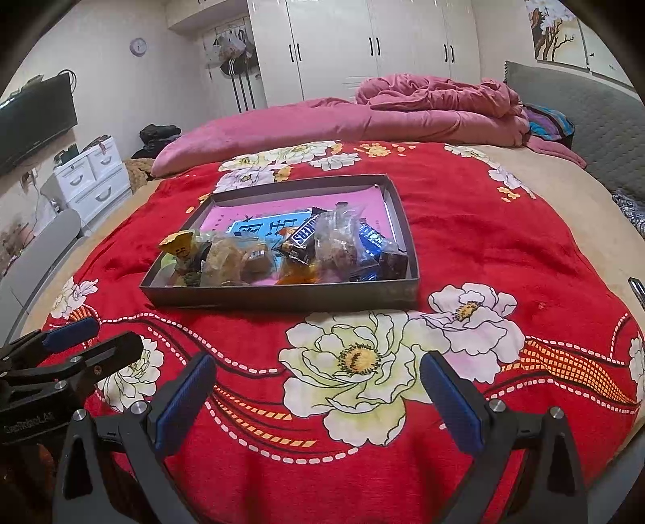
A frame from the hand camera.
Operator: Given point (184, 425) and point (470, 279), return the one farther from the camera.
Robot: I'd go with point (470, 279).
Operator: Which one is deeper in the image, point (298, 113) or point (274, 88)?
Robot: That would be point (274, 88).
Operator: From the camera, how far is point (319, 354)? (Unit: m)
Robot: The camera is 0.189 metres from point (319, 354).
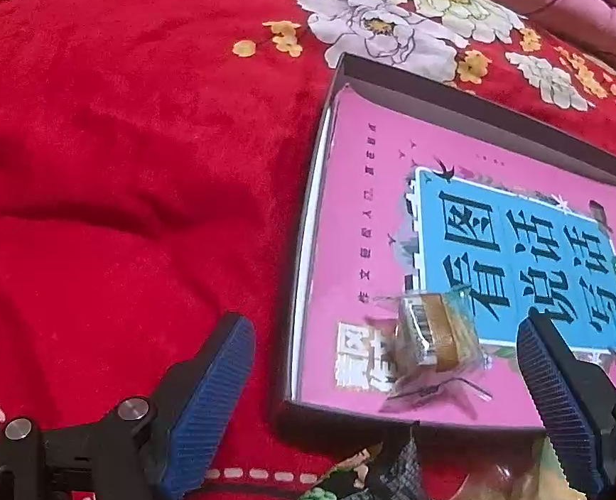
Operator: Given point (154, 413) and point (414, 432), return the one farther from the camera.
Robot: I'd go with point (414, 432).
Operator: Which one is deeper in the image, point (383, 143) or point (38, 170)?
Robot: That would be point (383, 143).
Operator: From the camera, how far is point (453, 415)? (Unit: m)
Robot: The camera is 0.180 metres from point (453, 415).
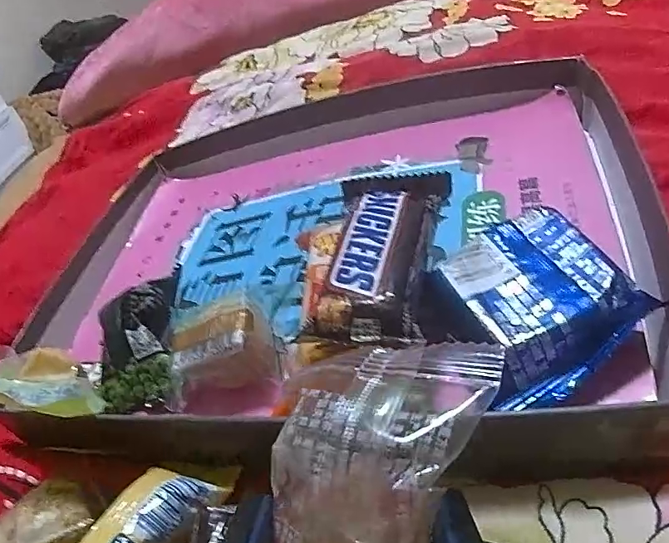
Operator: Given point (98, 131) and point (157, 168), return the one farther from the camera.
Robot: I'd go with point (98, 131).
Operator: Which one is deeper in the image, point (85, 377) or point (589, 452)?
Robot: That would be point (85, 377).
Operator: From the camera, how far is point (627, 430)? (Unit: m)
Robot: The camera is 0.107 metres from point (627, 430).
